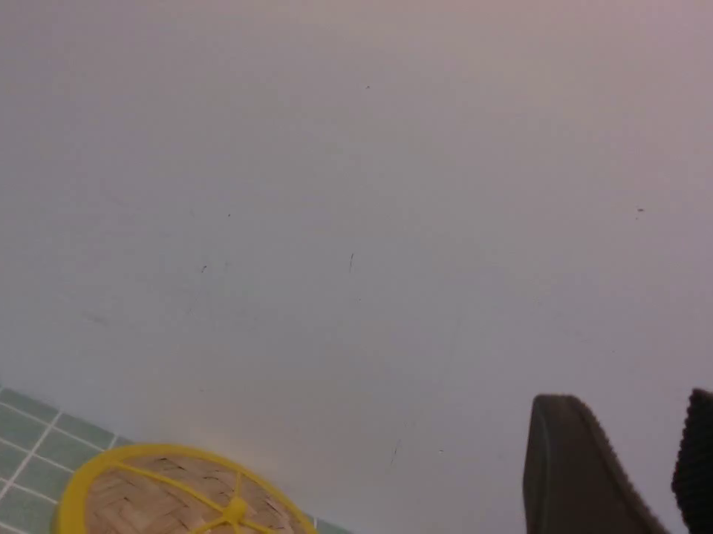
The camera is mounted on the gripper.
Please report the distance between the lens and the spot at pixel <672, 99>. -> 56 cm.
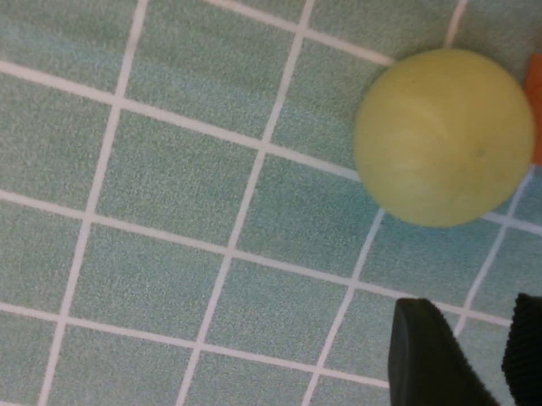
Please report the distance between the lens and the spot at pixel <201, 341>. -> 19 cm.
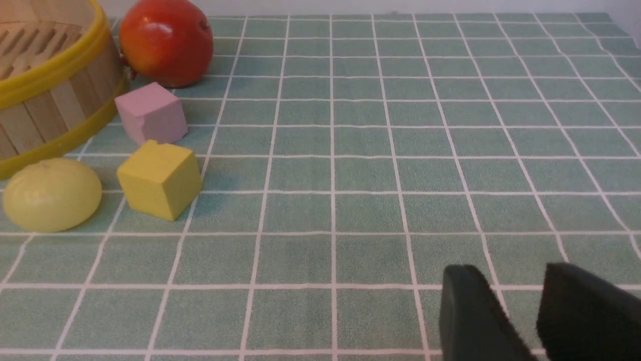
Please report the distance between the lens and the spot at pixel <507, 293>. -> 27 cm.
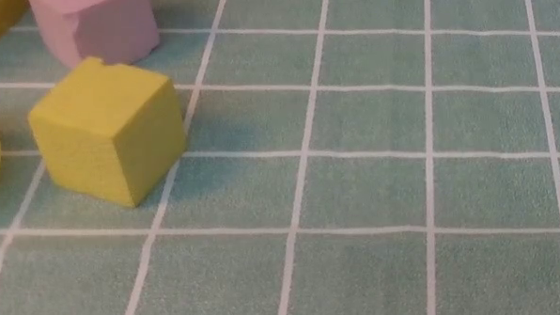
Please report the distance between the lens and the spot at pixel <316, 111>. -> 35 cm.
